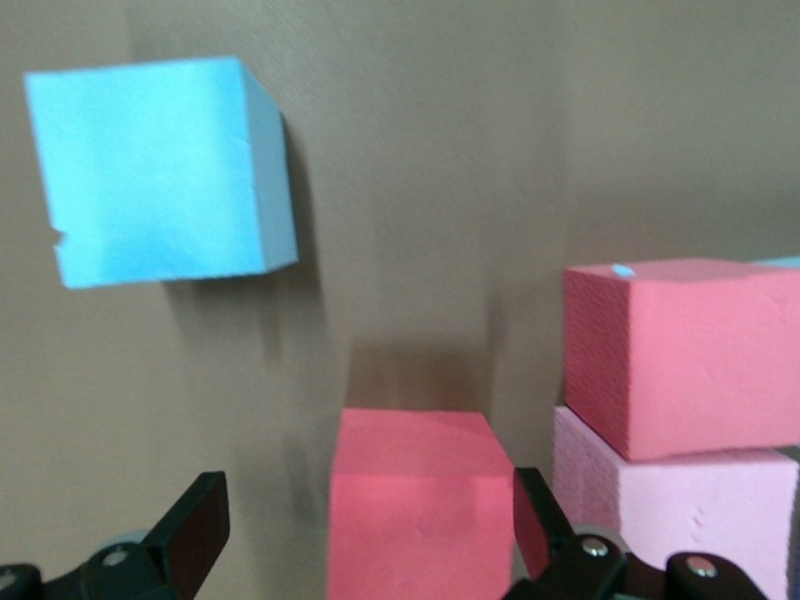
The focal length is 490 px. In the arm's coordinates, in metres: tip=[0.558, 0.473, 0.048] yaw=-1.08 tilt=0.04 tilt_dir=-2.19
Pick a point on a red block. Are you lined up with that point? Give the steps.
Red block: pixel (681, 356)
Where the gripper would land: (371, 478)
Offset right in the picture: about 0.100 m
Offset up in the picture: about 0.042 m
Picture right, in the arm's axes = (cos(yaw), sin(yaw)) = (cos(-1.08), sin(-1.08)) = (0.471, -0.882)
Picture up, in the arm's axes = (-sin(yaw), cos(yaw)) = (0.882, 0.471)
Move = offset right * picture right + offset up * picture up = 0.100 * (0.471, -0.882) + 0.042 * (0.882, 0.471) = (0.084, -0.068) m
Target = tip + move = (0.558, 0.473) + (0.084, -0.068) = (0.642, 0.405) m
Length of the move = sqrt(0.084^2 + (-0.068)^2) = 0.108 m
Lined up (within 0.02 m)? 0.108 >= 0.02, so no
